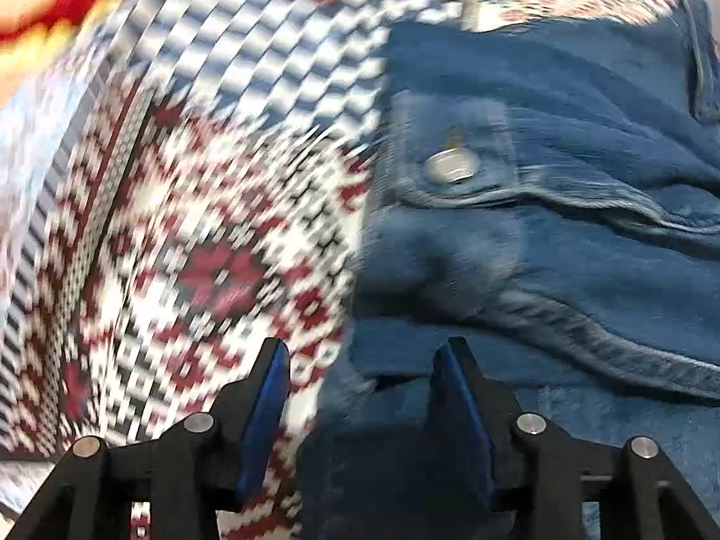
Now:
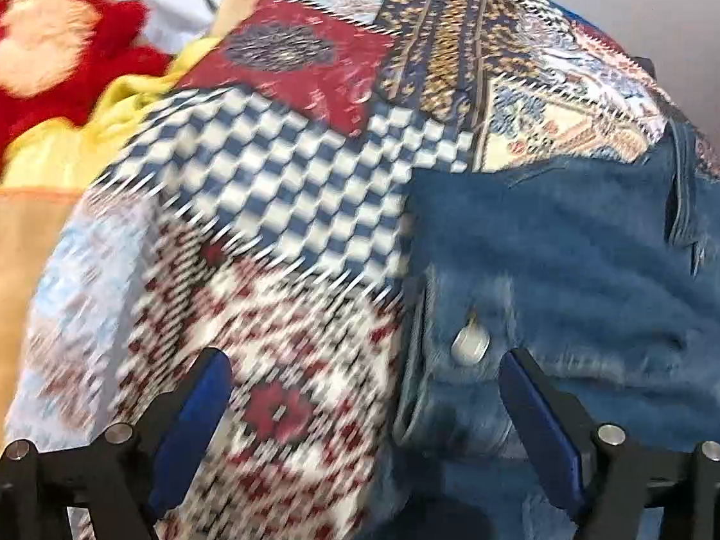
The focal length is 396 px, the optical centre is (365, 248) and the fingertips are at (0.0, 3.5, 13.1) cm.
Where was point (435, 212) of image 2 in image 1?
[410, 50]
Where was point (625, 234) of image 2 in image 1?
[641, 90]
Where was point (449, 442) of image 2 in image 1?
[423, 276]
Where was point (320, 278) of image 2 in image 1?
[283, 135]
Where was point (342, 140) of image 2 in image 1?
[314, 6]
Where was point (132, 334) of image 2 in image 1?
[62, 187]
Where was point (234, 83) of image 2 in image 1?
out of view
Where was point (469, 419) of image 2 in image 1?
[452, 244]
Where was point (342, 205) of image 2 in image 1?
[314, 68]
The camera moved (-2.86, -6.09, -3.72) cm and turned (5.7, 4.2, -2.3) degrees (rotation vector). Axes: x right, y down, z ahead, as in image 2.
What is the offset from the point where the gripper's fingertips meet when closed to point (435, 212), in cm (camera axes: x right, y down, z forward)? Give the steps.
Same point in image 1: (410, 50)
Lens distortion: too large to triangulate
Depth ≈ 23.8 cm
Right of the camera = (x - centre x) · depth / focal length = (435 - 365) · 23.8 / 396 = 4.2 cm
Down from the camera = (y - centre y) · depth / focal length = (212 - 248) · 23.8 / 396 = -2.2 cm
Offset = (right, down, depth) - fingertips = (4.2, -2.2, 23.8) - (0.0, 3.5, 13.1) = (4.2, -5.7, 10.7) cm
Between the fingers? no
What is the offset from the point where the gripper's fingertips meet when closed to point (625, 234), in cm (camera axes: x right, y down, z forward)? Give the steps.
Same point in image 1: (641, 90)
Lens distortion: too large to triangulate
Depth ≈ 24.4 cm
Right of the camera ≈ 19.0 cm
Down from the camera ≈ -1.0 cm
Offset = (right, down, depth) - fingertips = (19.0, -1.0, 24.4) - (0.0, 3.5, 13.1) = (19.0, -4.5, 11.3) cm
Between the fingers? no
